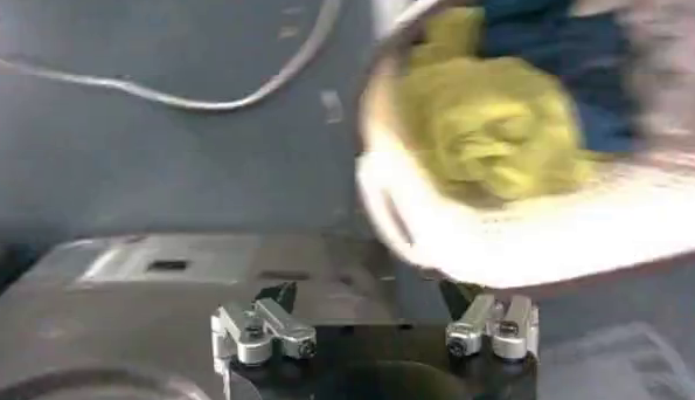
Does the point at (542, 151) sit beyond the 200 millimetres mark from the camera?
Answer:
Yes.
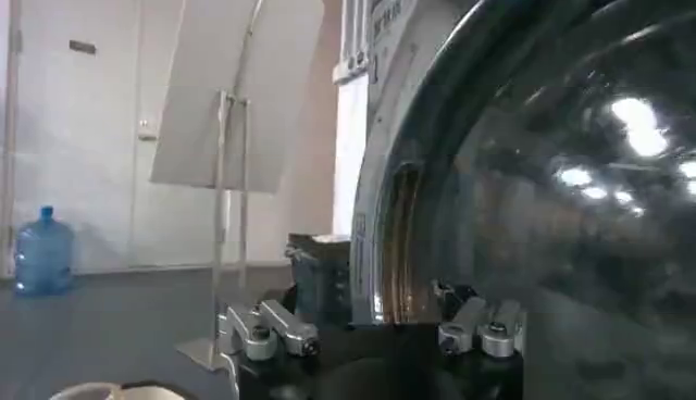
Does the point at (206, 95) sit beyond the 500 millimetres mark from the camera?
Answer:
Yes.
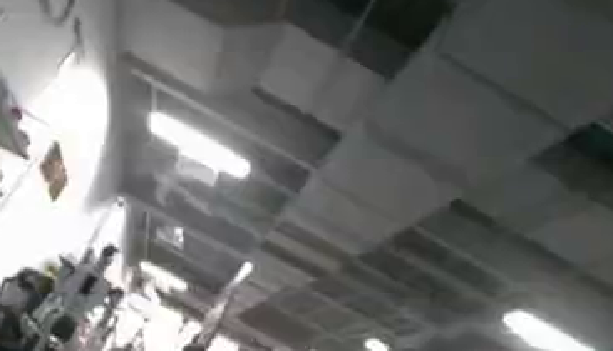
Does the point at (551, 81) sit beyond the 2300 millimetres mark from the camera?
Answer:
Yes.
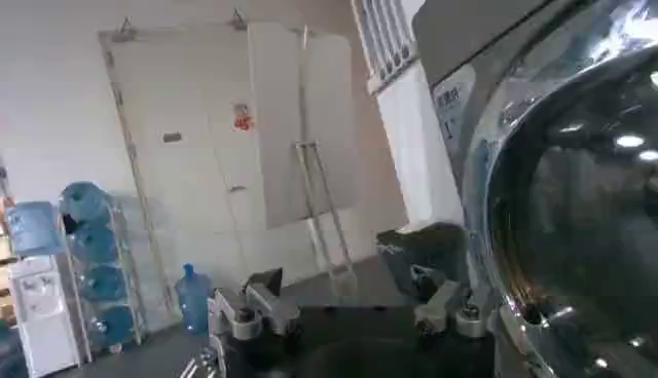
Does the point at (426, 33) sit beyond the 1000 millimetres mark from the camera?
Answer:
No.
